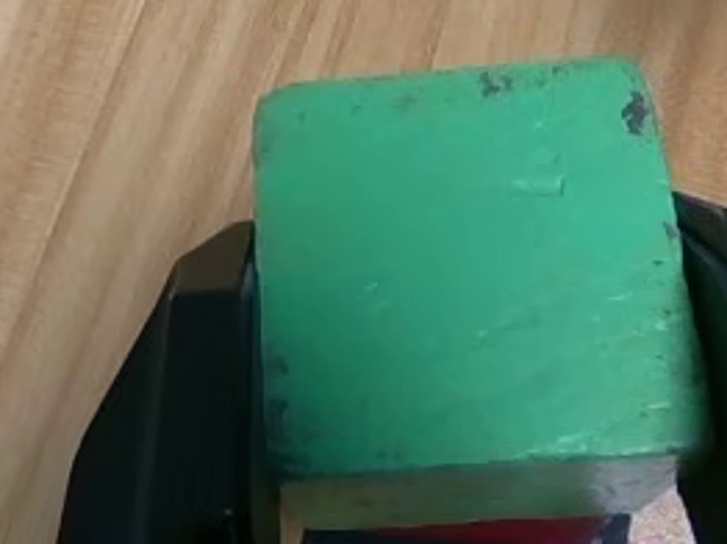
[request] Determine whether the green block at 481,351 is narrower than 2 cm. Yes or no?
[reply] No.
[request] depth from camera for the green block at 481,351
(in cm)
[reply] 10.3
